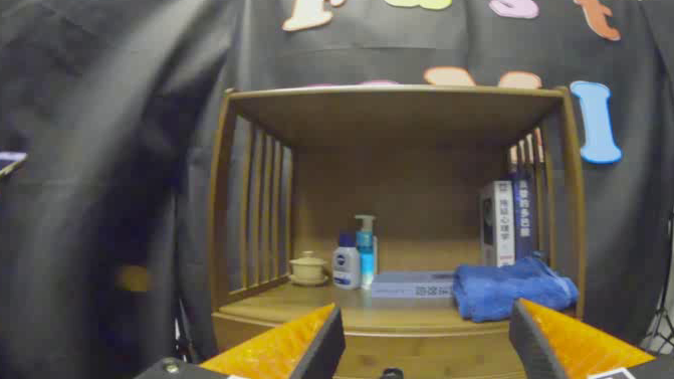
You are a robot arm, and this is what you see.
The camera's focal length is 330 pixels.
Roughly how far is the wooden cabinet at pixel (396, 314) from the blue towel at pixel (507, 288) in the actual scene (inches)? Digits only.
7.2

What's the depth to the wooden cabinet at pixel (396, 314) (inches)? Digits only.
18.9

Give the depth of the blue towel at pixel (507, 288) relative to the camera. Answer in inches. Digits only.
15.2

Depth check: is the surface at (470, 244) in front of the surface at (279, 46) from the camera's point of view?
yes

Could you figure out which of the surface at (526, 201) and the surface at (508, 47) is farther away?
surface at (508, 47)

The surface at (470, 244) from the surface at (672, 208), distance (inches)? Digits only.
31.6

